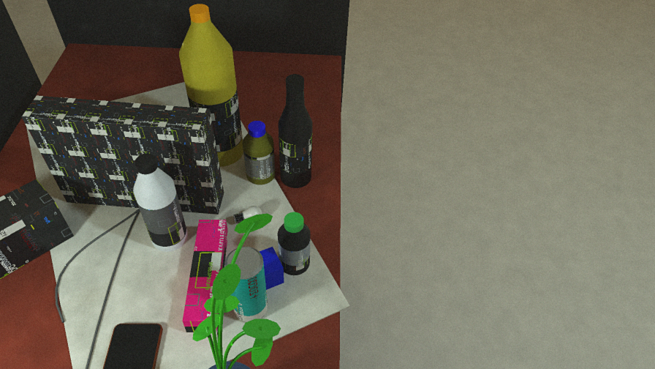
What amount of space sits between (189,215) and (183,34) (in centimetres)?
53.2

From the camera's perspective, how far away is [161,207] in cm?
78.9

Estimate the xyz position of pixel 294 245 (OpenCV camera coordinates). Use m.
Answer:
(-0.050, 0.094, 0.789)

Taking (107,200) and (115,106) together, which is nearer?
(115,106)

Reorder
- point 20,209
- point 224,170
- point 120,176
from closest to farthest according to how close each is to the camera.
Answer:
point 20,209, point 120,176, point 224,170

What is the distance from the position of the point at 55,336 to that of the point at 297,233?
39.2 centimetres

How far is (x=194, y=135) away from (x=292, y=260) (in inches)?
9.68

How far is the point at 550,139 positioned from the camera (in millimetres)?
2455

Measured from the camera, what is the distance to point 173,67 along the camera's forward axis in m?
1.216

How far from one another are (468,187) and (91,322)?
5.755ft

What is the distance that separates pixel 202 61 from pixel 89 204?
13.53 inches

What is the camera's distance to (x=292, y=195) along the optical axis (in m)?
0.969

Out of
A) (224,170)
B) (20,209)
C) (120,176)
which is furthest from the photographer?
(224,170)

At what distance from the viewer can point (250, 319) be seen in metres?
0.782

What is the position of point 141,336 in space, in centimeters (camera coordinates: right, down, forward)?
(-27.6, 22.5, 76.2)

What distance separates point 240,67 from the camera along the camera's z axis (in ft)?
4.024

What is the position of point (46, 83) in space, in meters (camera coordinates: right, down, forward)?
(-0.634, -0.228, 1.160)

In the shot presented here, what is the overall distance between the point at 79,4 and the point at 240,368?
37.43 inches

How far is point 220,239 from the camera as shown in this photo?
846 mm

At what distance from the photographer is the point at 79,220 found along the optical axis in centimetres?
90.8

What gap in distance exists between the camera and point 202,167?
83.7 centimetres

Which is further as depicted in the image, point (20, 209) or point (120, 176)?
point (120, 176)

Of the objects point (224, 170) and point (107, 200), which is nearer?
point (107, 200)
